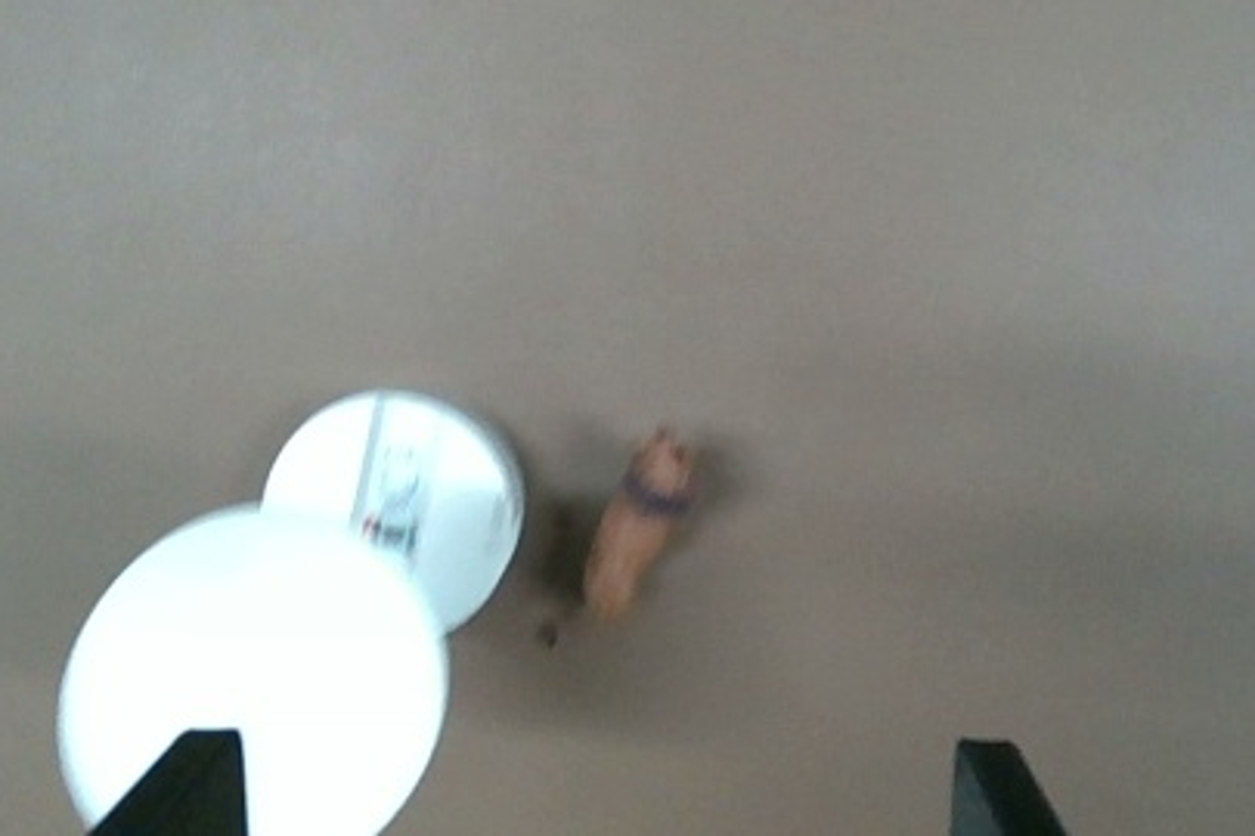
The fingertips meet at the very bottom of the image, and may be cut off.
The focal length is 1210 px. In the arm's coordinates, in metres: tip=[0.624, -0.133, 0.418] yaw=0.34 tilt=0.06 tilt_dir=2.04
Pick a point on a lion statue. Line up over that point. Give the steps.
Lion statue: at (639, 527)
Where the gripper would land: (660, 476)
Error right in the image ≈ -0.010 m
Error up in the image ≈ -0.024 m
Image right, in the arm's axes = (cos(yaw), sin(yaw)) = (cos(0.34), sin(0.34)) = (0.943, 0.333)
Image up, in the arm's axes = (-sin(yaw), cos(yaw)) = (-0.333, 0.943)
Move = error right · image right + error up · image up = -0.010 · (0.943, 0.333) + (-0.024) · (-0.333, 0.943) = (-0.001, -0.026) m
Goal = tip + move = (0.624, -0.133) + (-0.001, -0.026) = (0.623, -0.159) m
Distance to move = √((-0.001)² + (-0.026)²) = 0.026 m
Lined up before moving (within 0.02 m)? 0.026 ≥ 0.02, so no
